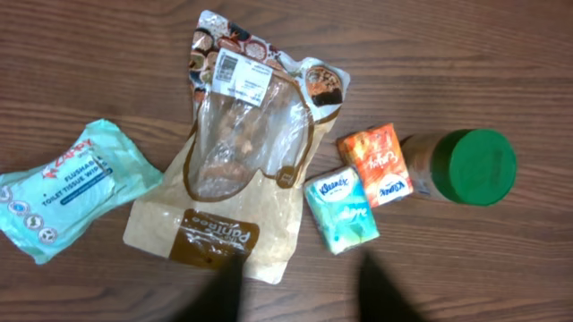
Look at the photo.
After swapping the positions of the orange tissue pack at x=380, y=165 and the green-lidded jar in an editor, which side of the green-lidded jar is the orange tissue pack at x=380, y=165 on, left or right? Right
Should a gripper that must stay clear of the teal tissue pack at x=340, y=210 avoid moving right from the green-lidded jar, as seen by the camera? No
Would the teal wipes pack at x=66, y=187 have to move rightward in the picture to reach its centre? Yes
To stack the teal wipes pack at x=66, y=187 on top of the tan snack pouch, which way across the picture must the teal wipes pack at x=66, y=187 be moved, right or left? Right
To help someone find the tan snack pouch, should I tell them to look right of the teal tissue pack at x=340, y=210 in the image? No
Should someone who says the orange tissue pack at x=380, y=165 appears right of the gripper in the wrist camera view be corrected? No
